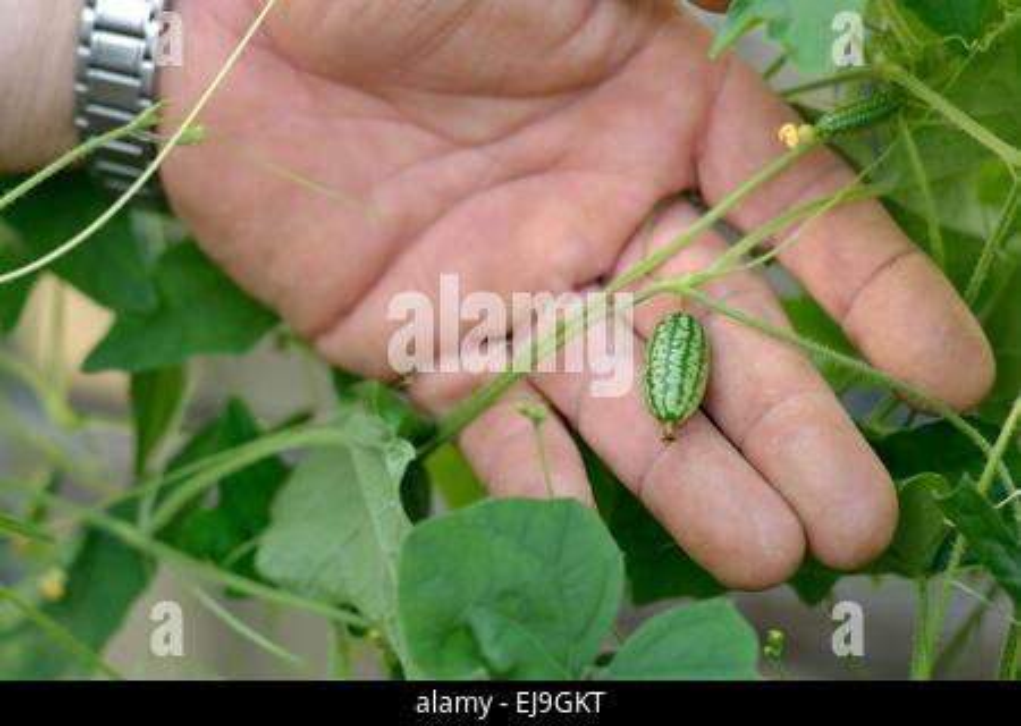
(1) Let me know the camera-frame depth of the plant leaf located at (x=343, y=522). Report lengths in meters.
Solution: 0.368 meters.
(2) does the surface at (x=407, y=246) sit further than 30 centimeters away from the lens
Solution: Yes.
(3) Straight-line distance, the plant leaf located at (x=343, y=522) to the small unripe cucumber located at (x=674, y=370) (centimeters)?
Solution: 8.0 centimeters.
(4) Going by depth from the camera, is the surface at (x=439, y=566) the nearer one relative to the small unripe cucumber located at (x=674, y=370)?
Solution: Yes.
